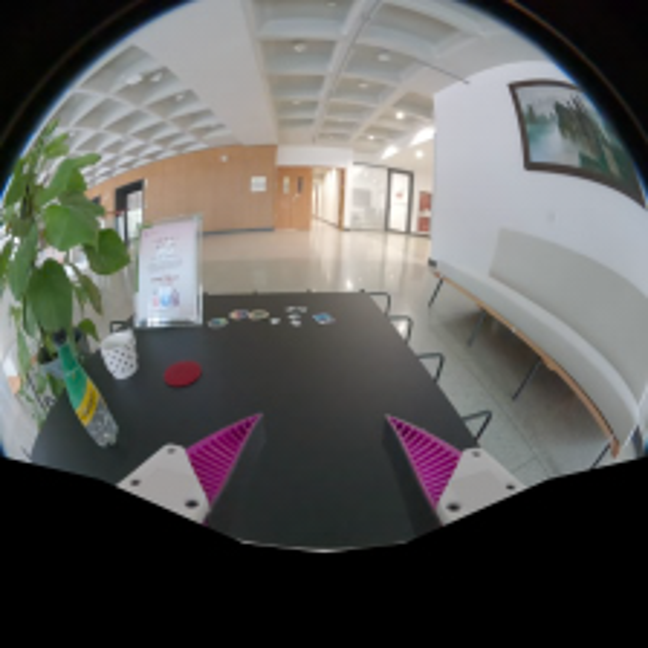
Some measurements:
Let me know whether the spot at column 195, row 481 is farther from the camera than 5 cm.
Yes
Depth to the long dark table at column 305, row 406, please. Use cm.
42.5 cm
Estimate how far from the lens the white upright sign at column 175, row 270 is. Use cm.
64.7 cm
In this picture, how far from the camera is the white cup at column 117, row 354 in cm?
39.4 cm
